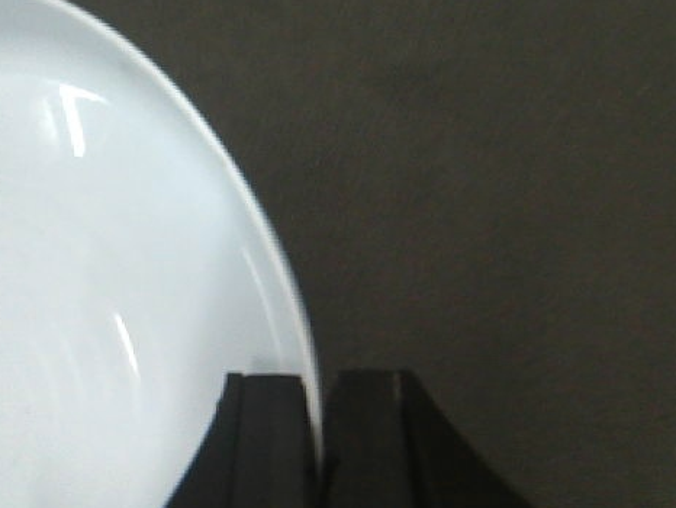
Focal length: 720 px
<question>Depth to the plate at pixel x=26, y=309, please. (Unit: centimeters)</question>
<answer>Approximately 16.2cm.</answer>
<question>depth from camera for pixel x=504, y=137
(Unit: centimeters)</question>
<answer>About 37.7cm from the camera.</answer>
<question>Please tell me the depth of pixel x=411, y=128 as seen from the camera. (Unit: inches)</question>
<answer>Looks like 14.9in.</answer>
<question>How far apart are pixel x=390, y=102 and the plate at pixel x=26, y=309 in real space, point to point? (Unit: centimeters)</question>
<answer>Close to 26.2cm.</answer>
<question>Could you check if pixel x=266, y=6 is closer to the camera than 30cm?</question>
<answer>No.</answer>
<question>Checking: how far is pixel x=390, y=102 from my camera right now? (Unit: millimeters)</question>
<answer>It's about 386mm away.</answer>
